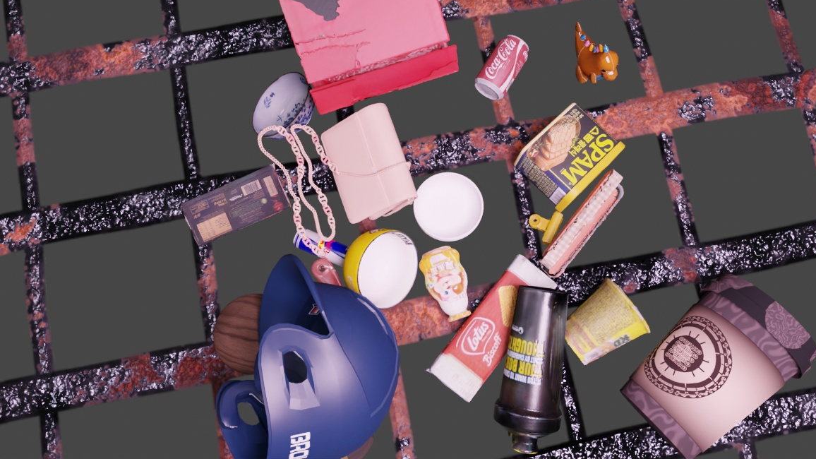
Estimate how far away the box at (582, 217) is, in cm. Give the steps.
Opposite edges: (621, 175), (546, 271)
Real span ~ 18.7 cm
Span in pixels = sqrt((621 - 546)**2 + (271 - 175)**2) = 122 px
Focal length ~ 650 px
Depth = focal length * real span / span in pixels = 650 * 18.7 / 122 = 99.6 cm
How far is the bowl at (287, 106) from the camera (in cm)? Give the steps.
Opposite edges: (254, 109), (315, 109)
Real span ~ 9.4 cm
Span in pixels = 315 - 254 = 61 px
Depth = focal length * real span / span in pixels = 650 * 9.4 / 61 = 100.2 cm
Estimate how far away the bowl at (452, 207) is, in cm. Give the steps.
Opposite edges: (412, 206), (484, 206)
Real span ~ 10.9 cm
Span in pixels = 484 - 412 = 72 px
Depth = focal length * real span / span in pixels = 650 * 10.9 / 72 = 98.4 cm
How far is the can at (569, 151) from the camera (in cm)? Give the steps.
Opposite edges: (598, 124), (536, 186)
Real span ~ 13.5 cm
Span in pixels = sqrt((598 - 536)**2 + (186 - 124)**2) = 88 px
Depth = focal length * real span / span in pixels = 650 * 13.5 / 88 = 99.7 cm
